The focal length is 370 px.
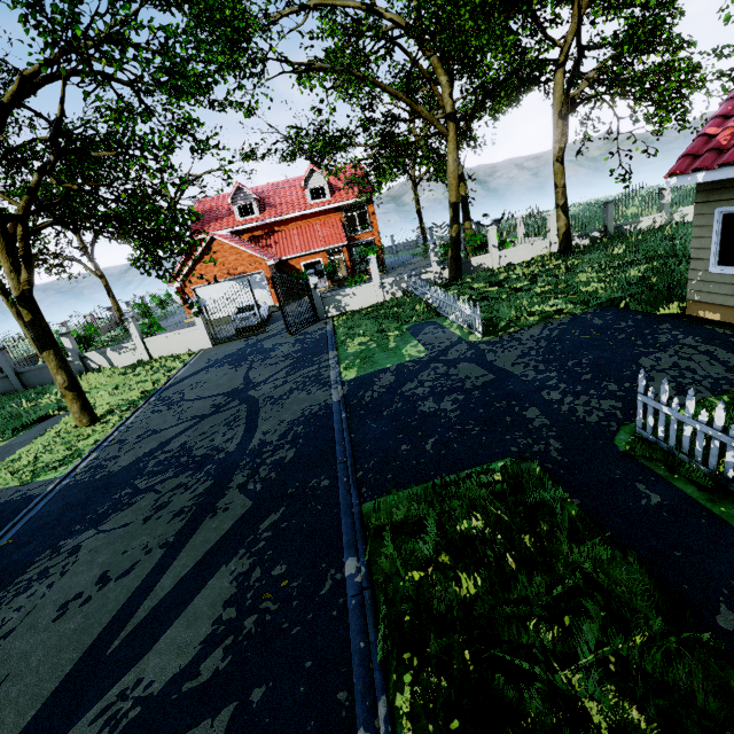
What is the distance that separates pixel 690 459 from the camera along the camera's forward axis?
4797 millimetres

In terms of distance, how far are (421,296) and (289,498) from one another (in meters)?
13.1

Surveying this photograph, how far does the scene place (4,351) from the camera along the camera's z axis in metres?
18.6

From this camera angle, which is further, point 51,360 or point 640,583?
point 51,360

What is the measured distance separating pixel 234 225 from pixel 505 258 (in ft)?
70.4

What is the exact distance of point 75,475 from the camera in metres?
9.08

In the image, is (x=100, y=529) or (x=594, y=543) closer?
(x=594, y=543)

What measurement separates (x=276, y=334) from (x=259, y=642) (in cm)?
1586

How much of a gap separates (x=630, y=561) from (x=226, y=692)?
438 centimetres

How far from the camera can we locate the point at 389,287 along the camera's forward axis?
19.9 meters

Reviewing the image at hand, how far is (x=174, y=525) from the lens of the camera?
634cm

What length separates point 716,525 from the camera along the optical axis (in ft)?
13.3

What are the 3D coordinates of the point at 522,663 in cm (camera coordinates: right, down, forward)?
(138, 263, 326)

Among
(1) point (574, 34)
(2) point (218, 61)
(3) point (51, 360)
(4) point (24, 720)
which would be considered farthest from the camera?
(1) point (574, 34)

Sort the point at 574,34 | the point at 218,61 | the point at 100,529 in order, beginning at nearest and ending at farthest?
the point at 100,529, the point at 218,61, the point at 574,34

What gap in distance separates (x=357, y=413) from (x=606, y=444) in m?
4.97

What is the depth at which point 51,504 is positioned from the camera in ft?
26.3

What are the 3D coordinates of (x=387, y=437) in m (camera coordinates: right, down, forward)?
(0.40, 1.42, 7.38)

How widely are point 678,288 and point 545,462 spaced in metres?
8.71

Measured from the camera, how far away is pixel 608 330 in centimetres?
932

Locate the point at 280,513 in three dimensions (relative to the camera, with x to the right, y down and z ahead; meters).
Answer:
(-1.43, 2.41, 6.04)

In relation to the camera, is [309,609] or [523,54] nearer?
[309,609]

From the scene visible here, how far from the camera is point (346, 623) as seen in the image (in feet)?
13.5
